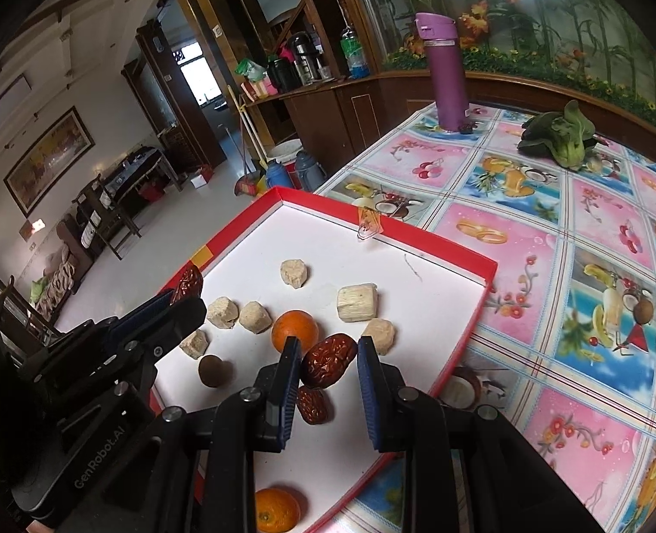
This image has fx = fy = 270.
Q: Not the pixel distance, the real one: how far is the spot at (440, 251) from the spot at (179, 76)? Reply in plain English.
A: Best guess: 368.9 cm.
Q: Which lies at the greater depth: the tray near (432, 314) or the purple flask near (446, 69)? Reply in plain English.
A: The purple flask lies farther out.
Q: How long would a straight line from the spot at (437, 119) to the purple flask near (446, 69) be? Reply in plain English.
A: They're about 12.1 cm apart.
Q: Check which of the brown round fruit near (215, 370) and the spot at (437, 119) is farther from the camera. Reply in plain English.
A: The more distant is the spot at (437, 119).
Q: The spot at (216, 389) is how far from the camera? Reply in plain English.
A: 17.8 cm, roughly.
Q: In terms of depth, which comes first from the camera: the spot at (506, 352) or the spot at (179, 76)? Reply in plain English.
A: That's the spot at (506, 352).
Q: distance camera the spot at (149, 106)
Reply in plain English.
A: 299.5 cm.
